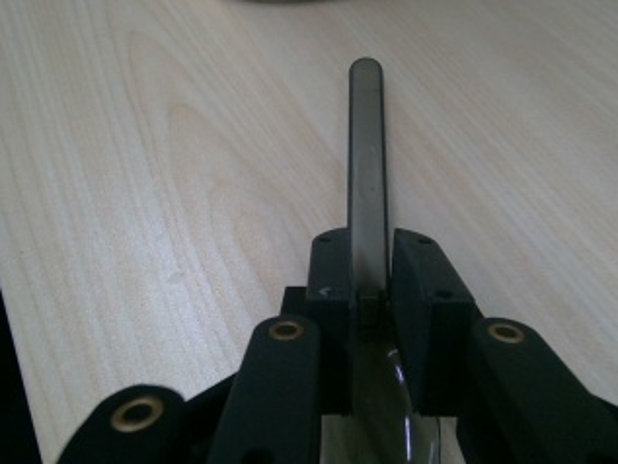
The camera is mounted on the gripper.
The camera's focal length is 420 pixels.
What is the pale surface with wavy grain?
It is a wood-grain tabletop.
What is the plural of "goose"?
Geese
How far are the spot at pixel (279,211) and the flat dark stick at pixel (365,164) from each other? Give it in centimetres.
Around 2.9 cm
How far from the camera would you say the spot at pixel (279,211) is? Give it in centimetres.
Around 12.8 cm
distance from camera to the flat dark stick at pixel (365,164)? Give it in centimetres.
Around 11.7 cm
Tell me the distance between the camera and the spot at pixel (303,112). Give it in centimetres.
Around 14.2 cm
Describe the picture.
A black robot gripper holds a long, slim grey object over a light wood-grain table.
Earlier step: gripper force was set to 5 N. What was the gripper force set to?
5 N
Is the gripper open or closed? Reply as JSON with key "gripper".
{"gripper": "closed"}
